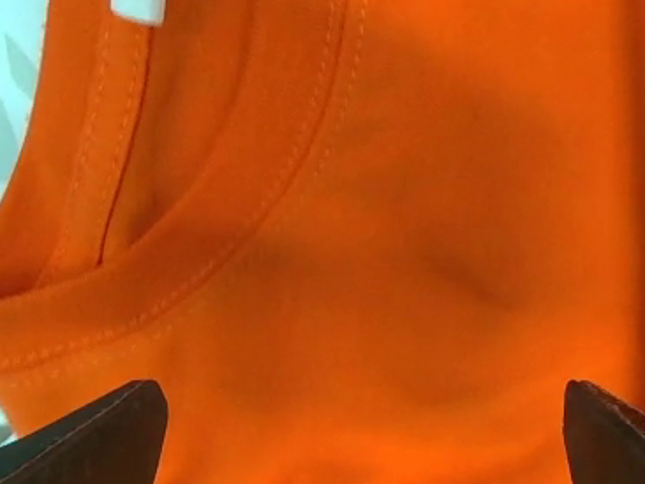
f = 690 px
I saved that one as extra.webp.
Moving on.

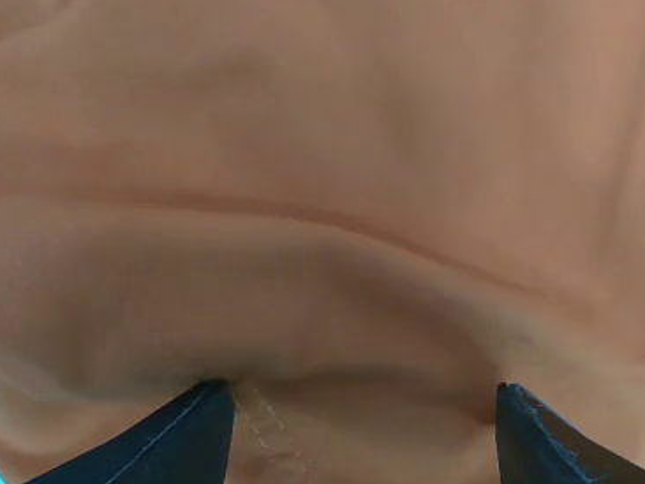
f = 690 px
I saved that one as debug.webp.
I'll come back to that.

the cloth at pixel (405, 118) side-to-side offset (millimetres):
right 10
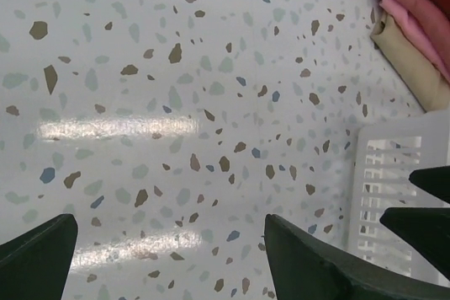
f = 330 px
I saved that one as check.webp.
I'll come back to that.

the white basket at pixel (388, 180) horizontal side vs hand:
right
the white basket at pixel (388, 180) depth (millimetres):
455
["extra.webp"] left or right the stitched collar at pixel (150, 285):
left
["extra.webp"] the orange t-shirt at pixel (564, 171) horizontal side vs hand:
right
